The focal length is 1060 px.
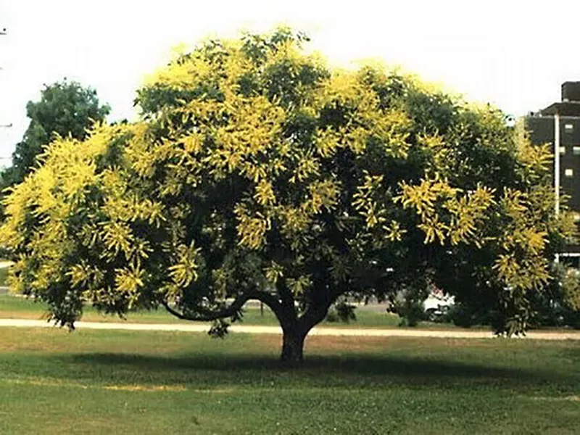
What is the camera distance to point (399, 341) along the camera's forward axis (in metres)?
28.5

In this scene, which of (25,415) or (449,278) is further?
(449,278)

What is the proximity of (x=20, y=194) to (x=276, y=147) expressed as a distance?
18.7 ft

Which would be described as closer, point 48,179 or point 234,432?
point 234,432

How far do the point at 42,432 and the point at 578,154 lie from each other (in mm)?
56461

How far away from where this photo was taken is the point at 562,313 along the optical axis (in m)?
36.1

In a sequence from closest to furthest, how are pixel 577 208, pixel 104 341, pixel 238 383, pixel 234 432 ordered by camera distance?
1. pixel 234 432
2. pixel 238 383
3. pixel 104 341
4. pixel 577 208

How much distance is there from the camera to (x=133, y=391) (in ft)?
48.6

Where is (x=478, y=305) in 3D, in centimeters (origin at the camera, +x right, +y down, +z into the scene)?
(354, 165, 1980)

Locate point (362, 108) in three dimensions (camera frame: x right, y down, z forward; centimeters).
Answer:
(126, -188, 1823)

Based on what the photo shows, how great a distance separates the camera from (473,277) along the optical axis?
18656 millimetres

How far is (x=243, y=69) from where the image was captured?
1866 cm

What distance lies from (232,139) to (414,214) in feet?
10.6

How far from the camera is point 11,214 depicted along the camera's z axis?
20594mm

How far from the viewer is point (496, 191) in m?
18.6

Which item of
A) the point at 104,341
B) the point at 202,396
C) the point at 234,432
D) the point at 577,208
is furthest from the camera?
the point at 577,208

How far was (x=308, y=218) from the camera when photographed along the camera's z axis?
17625 mm

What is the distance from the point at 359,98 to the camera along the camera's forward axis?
722 inches

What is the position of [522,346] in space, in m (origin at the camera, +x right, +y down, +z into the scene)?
(6.16, 3.41, 28.05)

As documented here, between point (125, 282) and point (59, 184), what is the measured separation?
110 inches

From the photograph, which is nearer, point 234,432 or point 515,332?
point 234,432

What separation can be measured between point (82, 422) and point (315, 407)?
121 inches

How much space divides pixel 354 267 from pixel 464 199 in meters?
2.19
